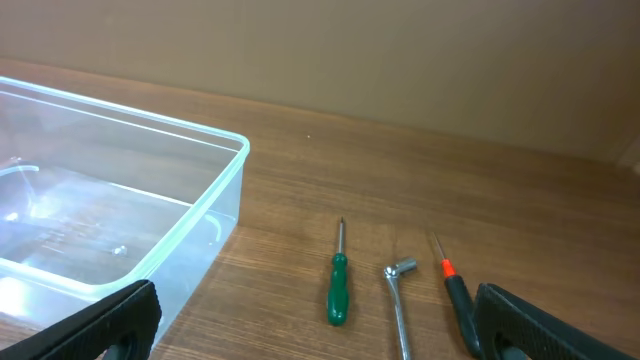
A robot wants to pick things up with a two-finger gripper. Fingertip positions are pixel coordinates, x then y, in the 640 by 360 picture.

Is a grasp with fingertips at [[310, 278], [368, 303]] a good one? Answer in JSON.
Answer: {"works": true}

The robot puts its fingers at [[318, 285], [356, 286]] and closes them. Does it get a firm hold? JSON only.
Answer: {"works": true}

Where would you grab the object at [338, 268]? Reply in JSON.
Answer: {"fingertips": [[314, 286], [357, 291]]}

